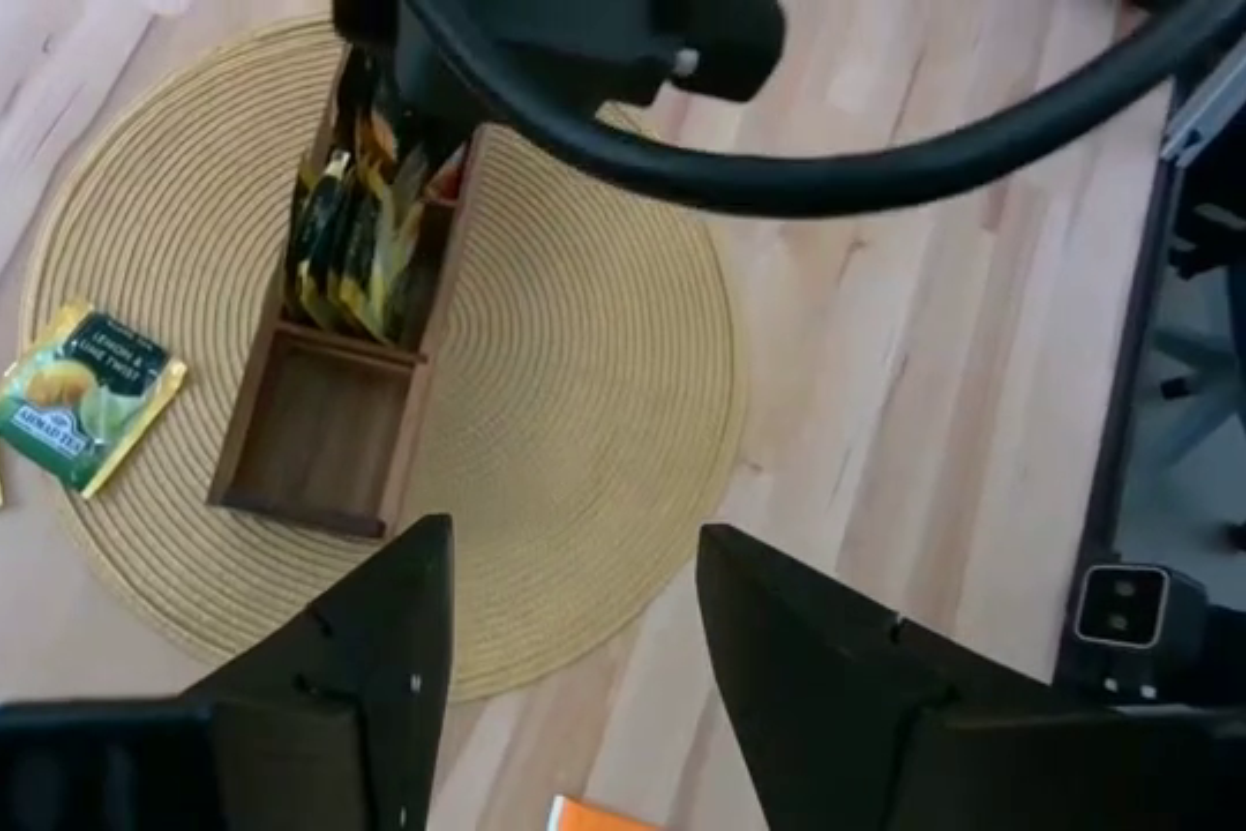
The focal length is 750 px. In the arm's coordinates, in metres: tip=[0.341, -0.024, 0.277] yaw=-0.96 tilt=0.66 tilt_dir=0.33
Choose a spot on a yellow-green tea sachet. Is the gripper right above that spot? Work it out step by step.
Yellow-green tea sachet: at (74, 405)
Where the gripper would land: (428, 611)
Offset right in the image ≈ -0.168 m
Offset up in the image ≈ 0.091 m
Image right, in the arm's axes = (cos(yaw), sin(yaw)) = (cos(-0.96), sin(-0.96)) = (0.574, -0.819)
Image up, in the arm's axes = (-sin(yaw), cos(yaw)) = (0.819, 0.574)
Move = offset right × image right + offset up × image up = -0.168 × (0.574, -0.819) + 0.091 × (0.819, 0.574) = (-0.022, 0.190) m
Target = tip + move = (0.341, -0.024) + (-0.022, 0.190) = (0.319, 0.166) m
Distance to move = √((-0.022)² + 0.190²) = 0.191 m
Lined up (within 0.02 m)? 0.191 ≥ 0.02, so no
